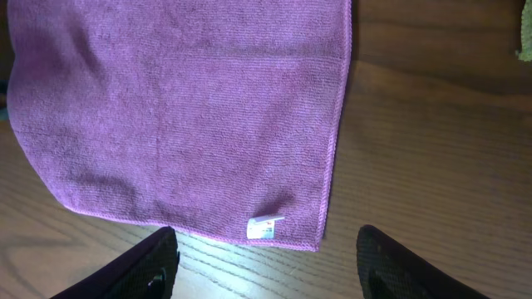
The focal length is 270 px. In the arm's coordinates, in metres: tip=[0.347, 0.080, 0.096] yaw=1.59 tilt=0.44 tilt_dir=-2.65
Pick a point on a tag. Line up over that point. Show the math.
Tag: at (261, 224)
Spot straight below the gripper: (294, 190)
Gap right in the picture ≈ -0.022 m
Gap up in the picture ≈ -0.026 m
Picture right, in the arm's axes = (cos(yaw), sin(yaw)) = (cos(1.59), sin(1.59)) = (-0.019, 1.000)
Picture up, in the arm's axes = (-sin(yaw), cos(yaw)) = (-1.000, -0.019)
Move = gap right × picture right + gap up × picture up = -0.022 × (-0.019, 1.000) + (-0.026) × (-1.000, -0.019) = (0.026, -0.022) m
New position = tip + move = (0.347, 0.080) + (0.026, -0.022) = (0.373, 0.058) m
Length of the move = √(0.026² + (-0.022)²) = 0.034 m
Already lined up (within 0.02 m)? 0.034 ≥ 0.02, so no
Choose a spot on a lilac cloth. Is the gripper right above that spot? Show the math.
Lilac cloth: at (176, 94)
Spot straight below the gripper: (294, 190)
Gap right in the picture ≈ -0.092 m
Gap up in the picture ≈ 0.072 m
Picture right, in the arm's axes = (cos(yaw), sin(yaw)) = (cos(1.59), sin(1.59)) = (-0.019, 1.000)
Picture up, in the arm's axes = (-sin(yaw), cos(yaw)) = (-1.000, -0.019)
Move = gap right × picture right + gap up × picture up = -0.092 × (-0.019, 1.000) + 0.072 × (-1.000, -0.019) = (-0.070, -0.093) m
New position = tip + move = (0.347, 0.080) + (-0.070, -0.093) = (0.277, -0.013) m
Length of the move = √((-0.070)² + (-0.093)²) = 0.116 m
Lined up (within 0.02 m)? 0.116 ≥ 0.02, so no
